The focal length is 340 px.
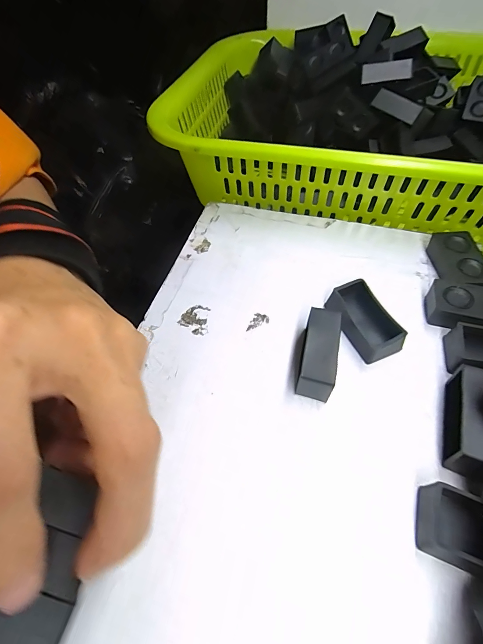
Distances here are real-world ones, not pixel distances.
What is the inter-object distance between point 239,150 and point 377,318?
5.33 inches

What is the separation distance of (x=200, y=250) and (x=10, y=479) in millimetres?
175

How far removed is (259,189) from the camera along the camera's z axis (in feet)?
0.834

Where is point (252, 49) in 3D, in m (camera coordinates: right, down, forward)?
(0.013, -0.321, 0.349)

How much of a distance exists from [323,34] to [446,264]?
0.274 m

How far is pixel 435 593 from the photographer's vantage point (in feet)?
0.463

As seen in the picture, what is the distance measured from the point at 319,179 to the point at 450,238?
0.305 ft

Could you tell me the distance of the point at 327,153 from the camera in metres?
0.199

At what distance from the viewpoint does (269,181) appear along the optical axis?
243 millimetres

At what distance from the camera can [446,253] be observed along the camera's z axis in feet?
0.698

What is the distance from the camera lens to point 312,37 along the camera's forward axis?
0.316 meters

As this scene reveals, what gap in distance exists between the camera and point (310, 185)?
23.9 cm

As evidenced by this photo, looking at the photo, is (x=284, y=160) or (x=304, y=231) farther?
(x=304, y=231)

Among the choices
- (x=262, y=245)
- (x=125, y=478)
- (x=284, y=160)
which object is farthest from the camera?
(x=262, y=245)

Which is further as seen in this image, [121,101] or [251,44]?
[121,101]

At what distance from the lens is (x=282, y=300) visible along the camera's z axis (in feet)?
0.690

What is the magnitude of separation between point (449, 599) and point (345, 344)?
0.104 m

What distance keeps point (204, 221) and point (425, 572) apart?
0.741 feet

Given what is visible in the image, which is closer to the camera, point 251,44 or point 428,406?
point 428,406

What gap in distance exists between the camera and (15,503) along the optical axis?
9.4 centimetres

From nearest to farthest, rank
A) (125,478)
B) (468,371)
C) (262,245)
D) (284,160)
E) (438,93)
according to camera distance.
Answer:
(125,478) < (468,371) < (284,160) < (262,245) < (438,93)

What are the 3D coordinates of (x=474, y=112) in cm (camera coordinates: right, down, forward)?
(20.9, -19.2, 28.9)

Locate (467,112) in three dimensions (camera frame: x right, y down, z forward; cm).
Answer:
(20.2, -19.3, 28.9)
